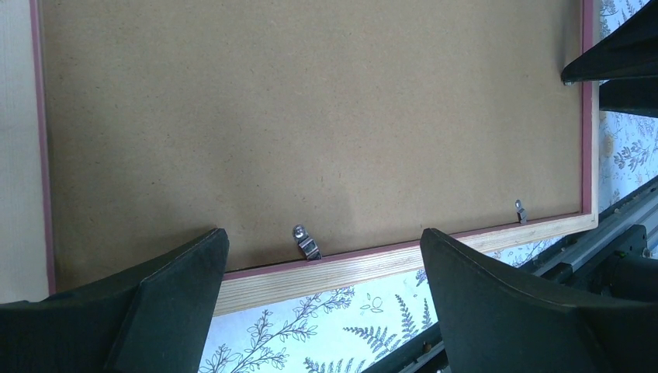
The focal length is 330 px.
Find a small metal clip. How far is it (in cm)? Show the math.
Position in the image: (309, 248)
Edge pixels: (296, 226), (316, 259)
Size in the image = √((316 - 296)² + (259 - 226)²) = 39 px
True size ≈ 2.1 cm
Distance from the camera = focal length × true size / size in the image = 330 × 2.1 / 39 = 17.8 cm
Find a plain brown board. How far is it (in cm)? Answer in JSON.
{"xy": [364, 120], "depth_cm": 19.6}
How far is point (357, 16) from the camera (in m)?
0.190
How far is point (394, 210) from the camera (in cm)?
21.1
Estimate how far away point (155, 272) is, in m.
0.090
